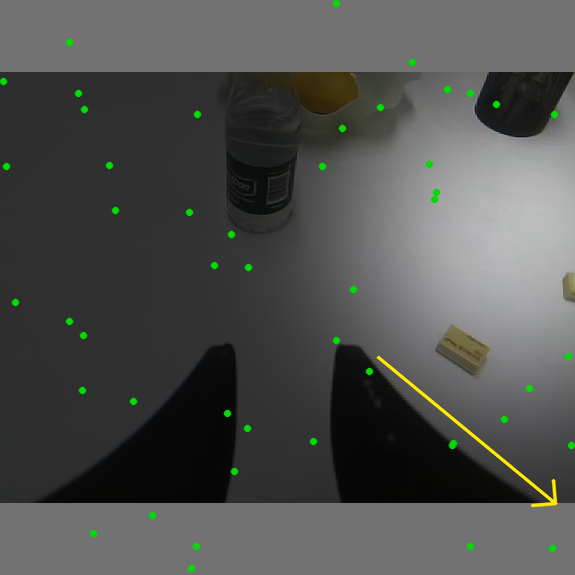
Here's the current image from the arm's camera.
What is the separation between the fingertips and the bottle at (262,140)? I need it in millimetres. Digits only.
296
